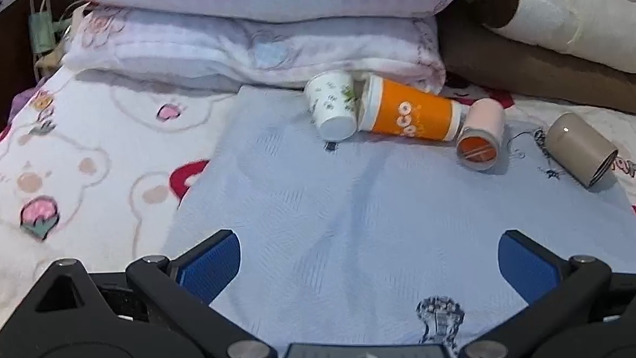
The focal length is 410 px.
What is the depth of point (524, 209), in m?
0.504
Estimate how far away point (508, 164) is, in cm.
56.7
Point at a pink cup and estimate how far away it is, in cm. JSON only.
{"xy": [481, 130], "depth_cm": 52.7}
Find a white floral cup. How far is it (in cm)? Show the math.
Pixel: (329, 108)
Opposite edges: (327, 71), (335, 142)
Span in the image = sqrt((335 - 327)^2 + (142 - 71)^2) = 71 px
True span: about 10.0 cm
Depth = focal length * true span / span in the image = 410 * 10.0 / 71 = 57.7 cm
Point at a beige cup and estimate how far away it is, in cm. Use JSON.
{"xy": [578, 148], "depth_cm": 53.4}
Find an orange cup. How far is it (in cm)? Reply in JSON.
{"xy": [409, 118], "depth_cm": 54.3}
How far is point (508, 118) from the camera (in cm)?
67.2
